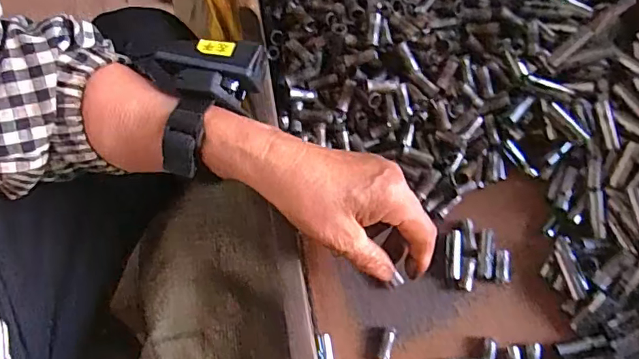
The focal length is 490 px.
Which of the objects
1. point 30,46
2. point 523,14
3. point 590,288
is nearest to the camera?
point 30,46

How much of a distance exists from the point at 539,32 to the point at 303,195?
0.24m

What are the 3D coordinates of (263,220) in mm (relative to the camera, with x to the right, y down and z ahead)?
(-48, 35, 418)

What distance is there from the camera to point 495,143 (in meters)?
0.41

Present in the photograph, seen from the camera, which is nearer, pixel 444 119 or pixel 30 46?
pixel 30 46

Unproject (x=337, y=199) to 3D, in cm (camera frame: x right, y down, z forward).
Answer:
(1.1, 1.2, 30.5)

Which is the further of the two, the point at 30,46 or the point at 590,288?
the point at 590,288

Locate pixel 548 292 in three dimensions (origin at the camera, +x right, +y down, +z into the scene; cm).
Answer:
(17.8, 8.8, 38.9)

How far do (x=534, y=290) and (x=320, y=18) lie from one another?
27.5 centimetres

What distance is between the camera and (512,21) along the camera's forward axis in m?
0.41

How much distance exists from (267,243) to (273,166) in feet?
0.41

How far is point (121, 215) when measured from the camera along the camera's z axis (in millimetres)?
459

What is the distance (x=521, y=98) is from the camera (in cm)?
40.1

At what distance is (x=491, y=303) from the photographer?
0.39 m

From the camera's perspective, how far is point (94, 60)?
1.088 feet

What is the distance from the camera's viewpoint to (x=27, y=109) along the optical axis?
12.09 inches

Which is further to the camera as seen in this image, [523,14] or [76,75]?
[523,14]

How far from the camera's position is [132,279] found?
497 millimetres

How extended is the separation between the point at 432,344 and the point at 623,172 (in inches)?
7.76

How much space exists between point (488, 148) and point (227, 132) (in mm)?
221

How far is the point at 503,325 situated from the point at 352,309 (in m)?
0.12

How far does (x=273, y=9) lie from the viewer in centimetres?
43.2

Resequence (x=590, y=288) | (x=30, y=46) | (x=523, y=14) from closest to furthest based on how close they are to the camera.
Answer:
1. (x=30, y=46)
2. (x=590, y=288)
3. (x=523, y=14)
